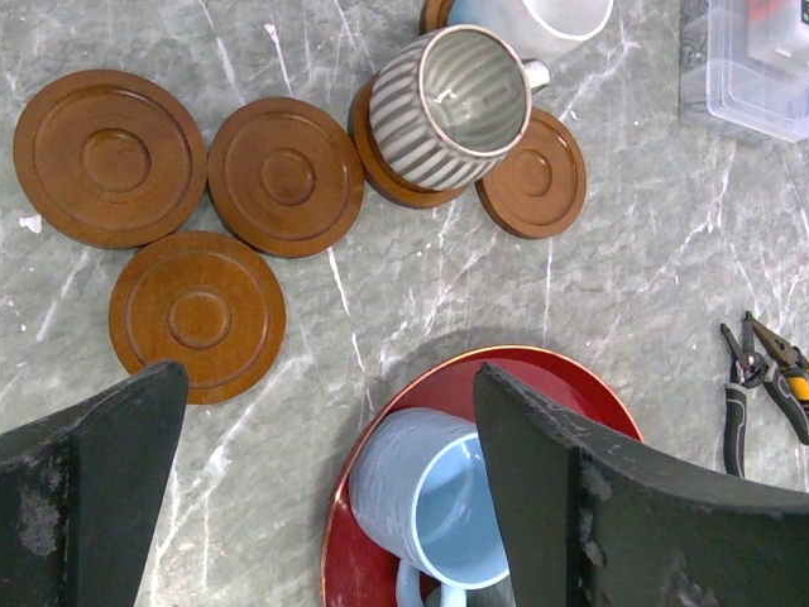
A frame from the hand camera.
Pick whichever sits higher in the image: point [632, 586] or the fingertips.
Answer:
the fingertips
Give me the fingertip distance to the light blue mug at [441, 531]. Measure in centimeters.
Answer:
approx. 25.5cm
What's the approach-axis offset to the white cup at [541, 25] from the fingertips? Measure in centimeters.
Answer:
approx. 28.4cm
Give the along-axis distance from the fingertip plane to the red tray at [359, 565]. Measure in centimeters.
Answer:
approx. 1.7cm
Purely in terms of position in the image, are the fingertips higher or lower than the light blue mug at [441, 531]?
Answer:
higher
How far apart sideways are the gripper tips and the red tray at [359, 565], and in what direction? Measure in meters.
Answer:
0.013m to the right
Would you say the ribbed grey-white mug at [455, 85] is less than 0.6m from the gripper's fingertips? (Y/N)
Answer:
Y
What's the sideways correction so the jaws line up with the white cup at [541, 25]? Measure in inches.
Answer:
5.1in to the right
